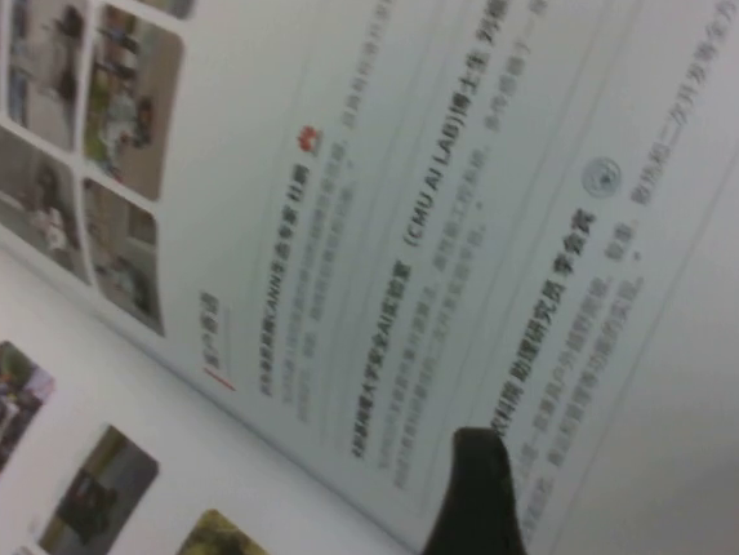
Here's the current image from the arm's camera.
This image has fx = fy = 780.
Report the depth value at the spot at (x=444, y=553).
A. 4.5 cm B. 7.8 cm
B.
Would the spot at (x=464, y=451) be more than 22 cm from the camera in this shot?
A. No B. Yes
A.
The spot at (x=221, y=461) — depth?
A. 185.4 cm B. 21.2 cm C. 43.7 cm D. 90.0 cm
B.
What's the spatial distance between the spot at (x=464, y=451) and the spot at (x=314, y=544)?
A. 10.8 cm B. 18.7 cm
A.
how far is the spot at (x=444, y=553) from the spot at (x=221, y=461) in real life
A. 22.5 cm B. 14.4 cm
B.
Tell me how far into the scene the spot at (x=226, y=497) sits, measured from the camera.
A. 31.7 cm B. 20.7 cm
B.
I'd like the distance from the camera to the spot at (x=256, y=465).
A. 29.8 cm B. 21.0 cm
B.
